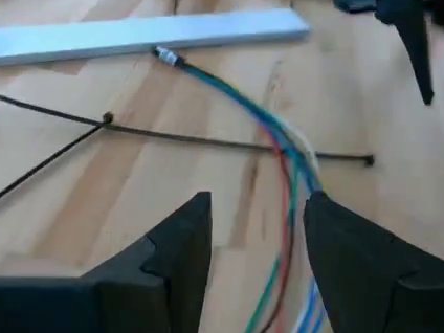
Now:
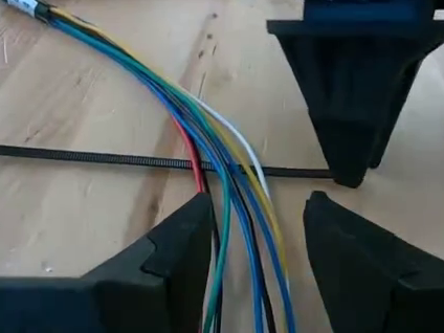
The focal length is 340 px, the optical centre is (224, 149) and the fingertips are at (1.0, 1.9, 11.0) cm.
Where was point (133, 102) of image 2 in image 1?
[237, 114]
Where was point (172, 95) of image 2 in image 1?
[259, 111]
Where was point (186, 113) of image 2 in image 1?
[269, 122]
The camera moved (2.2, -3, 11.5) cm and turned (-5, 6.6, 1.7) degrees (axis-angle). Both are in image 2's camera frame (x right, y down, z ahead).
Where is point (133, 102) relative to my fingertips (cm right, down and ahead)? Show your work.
Same point in image 1: (237, 114)
Lens distortion: small
Corrected for the turn = (237, 114) rotated by (5, -6.6, -1.7) degrees = (196, 84)
Parallax in x = 196 - 133 = 63 px
Pixels from centre = 196 - 224 = -28 px
Depth = (focal length * move right - pixels from centre * move ahead) / parallax = (340 * 2.2 - (-28) * 11.5) / 63 = (748 - (-322)) / 63 = 1070 / 63 = 17.0 cm
Right of the camera = (x - centre x) * depth / focal length = (133 - 224) * 17.0 / 340 = -4.5 cm
Down from the camera = (y - centre y) * depth / focal length = (102 - 149) * 17.0 / 340 = -2.4 cm
Offset = (right, down, depth) - fingertips = (-4.5, -2.4, 17.0) - (1.0, 1.9, 11.0) = (-5.5, -4.3, 6.0) cm
Between the fingers? no
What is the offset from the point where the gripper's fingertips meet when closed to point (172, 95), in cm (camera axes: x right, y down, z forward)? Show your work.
Same point in image 1: (259, 111)
Lens distortion: small
Corrected for the turn = (259, 111) rotated by (5, -6.6, -1.7) degrees = (218, 80)
Parallax in x = 218 - 172 = 46 px
Pixels from centre = 218 - 224 = -6 px
Depth = (focal length * move right - pixels from centre * move ahead) / parallax = (340 * 2.2 - (-6) * 11.5) / 46 = (748 - (-69)) / 46 = 817 / 46 = 17.8 cm
Right of the camera = (x - centre x) * depth / focal length = (172 - 224) * 17.8 / 340 = -2.7 cm
Down from the camera = (y - centre y) * depth / focal length = (95 - 149) * 17.8 / 340 = -2.8 cm
Offset = (right, down, depth) - fingertips = (-2.7, -2.8, 17.8) - (1.0, 1.9, 11.0) = (-3.7, -4.7, 6.8) cm
Between the fingers? no
